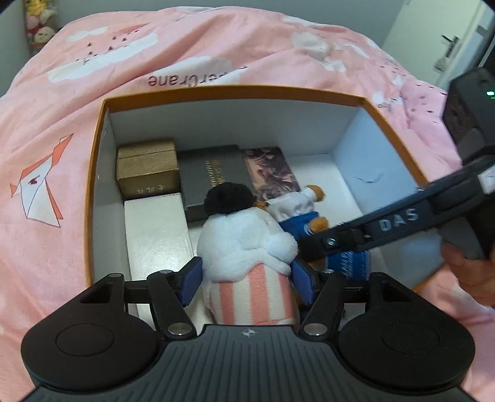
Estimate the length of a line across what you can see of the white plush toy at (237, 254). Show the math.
Real size ≈ 6.1 cm
Endpoints: (198, 255), (296, 253)
Size in the image = sqrt((296 - 198)^2 + (255 - 253)^2) = 98 px
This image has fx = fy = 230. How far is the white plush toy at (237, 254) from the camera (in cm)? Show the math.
Distance = focal length * real size / size in the image = 230 * 6.1 / 98 = 14.3 cm
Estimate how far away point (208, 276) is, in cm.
13.3
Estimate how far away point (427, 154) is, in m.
0.250
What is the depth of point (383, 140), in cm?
23.6
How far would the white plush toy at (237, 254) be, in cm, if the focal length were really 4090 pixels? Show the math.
Distance = focal length * real size / size in the image = 4090 * 6.1 / 98 = 254.6 cm
